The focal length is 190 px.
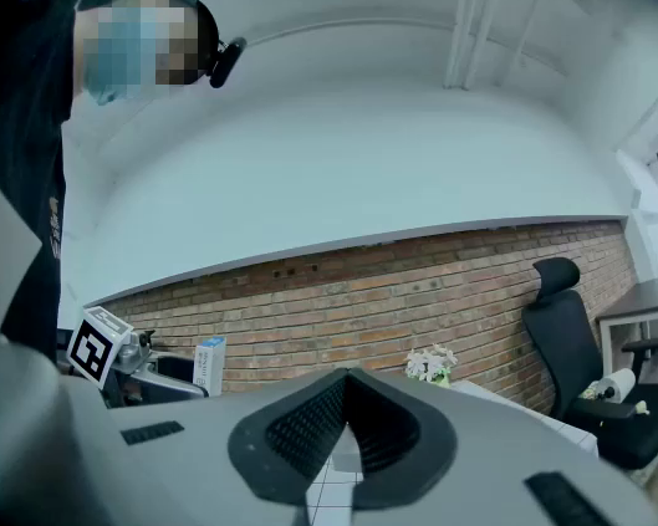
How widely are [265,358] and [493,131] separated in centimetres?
192.8

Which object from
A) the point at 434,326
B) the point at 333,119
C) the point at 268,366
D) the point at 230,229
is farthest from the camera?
the point at 333,119

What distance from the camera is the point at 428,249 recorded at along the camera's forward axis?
0.830 meters

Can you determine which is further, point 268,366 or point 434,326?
point 268,366

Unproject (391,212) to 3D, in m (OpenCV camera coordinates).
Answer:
(0.262, -0.221, 0.768)

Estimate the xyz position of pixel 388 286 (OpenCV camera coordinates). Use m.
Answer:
(0.267, 0.104, 0.808)

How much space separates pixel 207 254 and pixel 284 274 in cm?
41.2

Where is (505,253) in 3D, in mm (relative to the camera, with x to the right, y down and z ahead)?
(911, -71, 745)

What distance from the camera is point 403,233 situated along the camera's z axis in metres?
0.766

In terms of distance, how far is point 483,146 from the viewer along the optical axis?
82.2cm

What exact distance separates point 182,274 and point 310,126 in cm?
111.0

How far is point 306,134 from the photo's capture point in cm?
98.3

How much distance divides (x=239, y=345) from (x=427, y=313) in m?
0.908

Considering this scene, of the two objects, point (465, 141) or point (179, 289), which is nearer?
point (465, 141)

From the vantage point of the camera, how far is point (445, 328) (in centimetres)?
69.7

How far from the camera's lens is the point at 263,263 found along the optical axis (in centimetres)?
96.8

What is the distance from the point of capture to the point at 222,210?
925 mm

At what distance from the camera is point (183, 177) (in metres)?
1.090

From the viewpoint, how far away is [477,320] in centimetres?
67.8

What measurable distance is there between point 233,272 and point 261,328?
0.358 m

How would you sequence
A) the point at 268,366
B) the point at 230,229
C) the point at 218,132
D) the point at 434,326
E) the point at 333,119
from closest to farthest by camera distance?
the point at 434,326
the point at 268,366
the point at 230,229
the point at 333,119
the point at 218,132

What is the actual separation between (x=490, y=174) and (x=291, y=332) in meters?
1.300

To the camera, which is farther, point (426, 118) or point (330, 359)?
point (426, 118)
